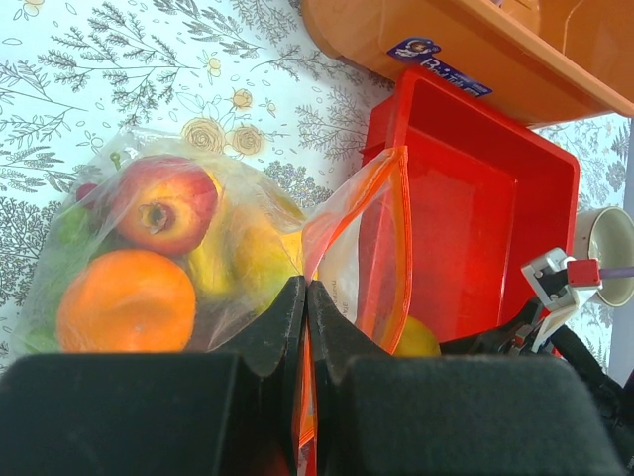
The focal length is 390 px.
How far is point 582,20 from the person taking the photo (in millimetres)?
484

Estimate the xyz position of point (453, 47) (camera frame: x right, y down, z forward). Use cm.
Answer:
(12.4, -16.7, 33.2)

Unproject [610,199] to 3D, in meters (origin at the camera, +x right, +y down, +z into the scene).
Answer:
(0.523, -0.072, 0.665)

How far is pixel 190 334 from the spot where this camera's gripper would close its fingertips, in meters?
0.131

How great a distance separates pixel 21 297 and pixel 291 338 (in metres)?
0.283

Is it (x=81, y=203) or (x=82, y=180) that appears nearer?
(x=81, y=203)

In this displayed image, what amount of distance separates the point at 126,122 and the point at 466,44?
291mm

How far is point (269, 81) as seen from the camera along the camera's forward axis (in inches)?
14.80

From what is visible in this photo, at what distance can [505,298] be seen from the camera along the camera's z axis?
0.514 meters

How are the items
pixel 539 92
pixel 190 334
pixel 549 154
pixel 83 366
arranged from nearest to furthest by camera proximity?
pixel 83 366
pixel 190 334
pixel 539 92
pixel 549 154

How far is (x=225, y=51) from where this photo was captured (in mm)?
356

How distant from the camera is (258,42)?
14.62 inches

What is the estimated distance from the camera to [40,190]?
0.287 meters

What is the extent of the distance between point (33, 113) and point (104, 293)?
0.169m

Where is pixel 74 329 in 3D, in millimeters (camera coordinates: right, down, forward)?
(-131, 49, 214)

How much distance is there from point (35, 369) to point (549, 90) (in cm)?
45.3

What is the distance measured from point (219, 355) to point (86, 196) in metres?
0.301

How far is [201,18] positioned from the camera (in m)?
0.347

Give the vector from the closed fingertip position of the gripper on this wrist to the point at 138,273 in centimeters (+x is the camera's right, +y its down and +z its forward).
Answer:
(-9.9, 0.1, 7.8)

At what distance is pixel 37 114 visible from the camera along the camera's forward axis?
28.8cm

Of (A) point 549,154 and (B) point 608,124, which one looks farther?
(B) point 608,124

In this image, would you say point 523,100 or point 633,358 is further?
point 633,358

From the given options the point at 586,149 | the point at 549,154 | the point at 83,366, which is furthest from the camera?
the point at 586,149

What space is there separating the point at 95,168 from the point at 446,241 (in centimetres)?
37.9

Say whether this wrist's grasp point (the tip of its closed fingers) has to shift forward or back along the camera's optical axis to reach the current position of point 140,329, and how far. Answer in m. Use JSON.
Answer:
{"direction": "forward", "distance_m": 0.075}

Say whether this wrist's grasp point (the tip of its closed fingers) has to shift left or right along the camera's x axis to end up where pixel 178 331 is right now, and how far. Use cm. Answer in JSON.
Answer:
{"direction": "left", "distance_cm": 7.9}

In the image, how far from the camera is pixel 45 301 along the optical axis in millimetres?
278
